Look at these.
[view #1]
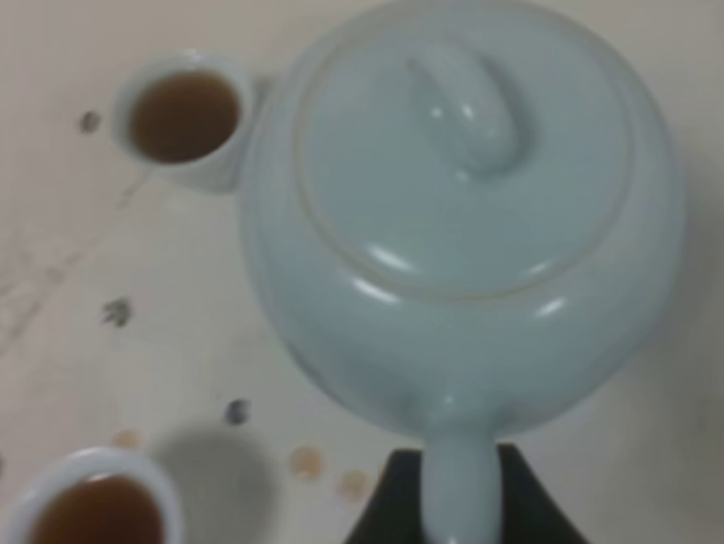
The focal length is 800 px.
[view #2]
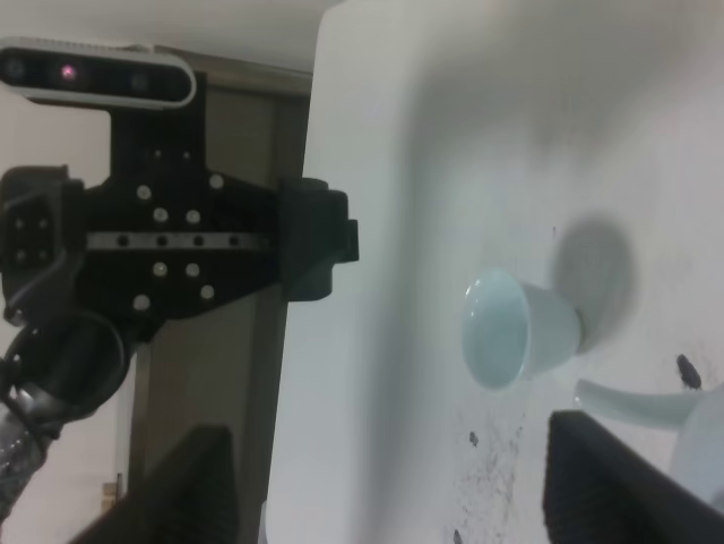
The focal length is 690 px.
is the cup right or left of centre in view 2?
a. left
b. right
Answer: b
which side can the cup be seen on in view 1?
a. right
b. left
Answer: b
